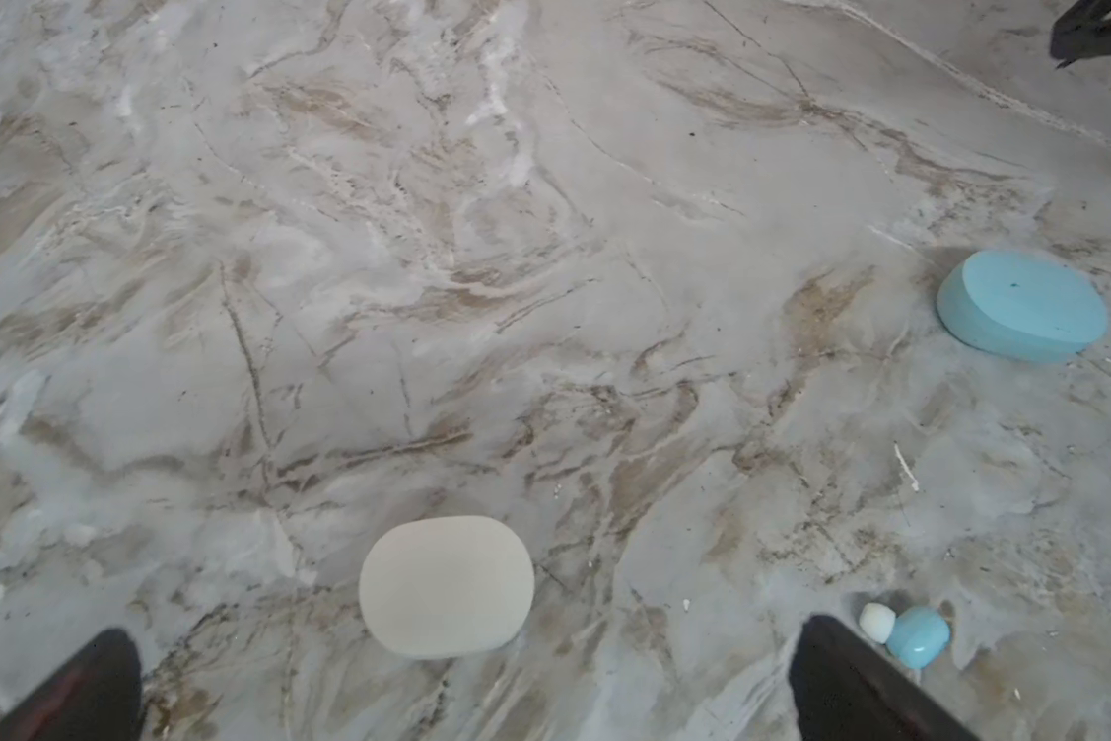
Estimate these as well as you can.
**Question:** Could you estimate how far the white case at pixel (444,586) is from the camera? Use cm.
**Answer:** 22.0 cm

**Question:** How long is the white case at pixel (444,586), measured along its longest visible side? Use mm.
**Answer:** 59 mm

